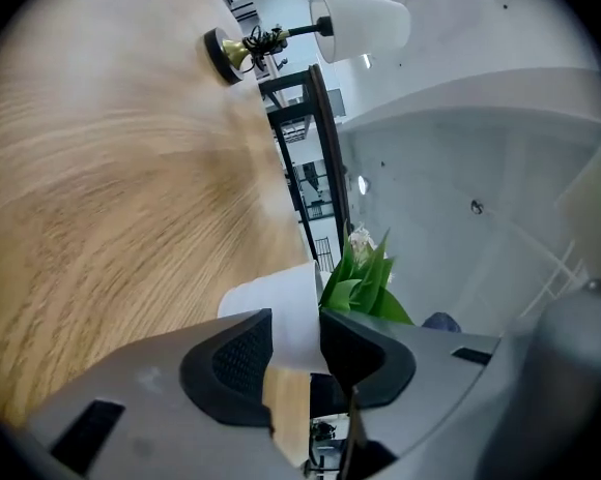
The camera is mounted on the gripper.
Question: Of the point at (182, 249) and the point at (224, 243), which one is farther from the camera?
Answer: the point at (224, 243)

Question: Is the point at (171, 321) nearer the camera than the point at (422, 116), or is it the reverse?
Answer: the point at (171, 321)

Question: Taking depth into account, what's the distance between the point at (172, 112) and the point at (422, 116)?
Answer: about 87.0 inches

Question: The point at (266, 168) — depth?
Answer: about 15.5 inches

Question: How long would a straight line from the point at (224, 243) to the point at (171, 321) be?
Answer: about 4.0 inches

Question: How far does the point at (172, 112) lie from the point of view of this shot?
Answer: about 3.9 inches

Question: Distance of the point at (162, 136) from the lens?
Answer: about 3.6 inches

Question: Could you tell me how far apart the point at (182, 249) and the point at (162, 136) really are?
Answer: about 4.1 inches

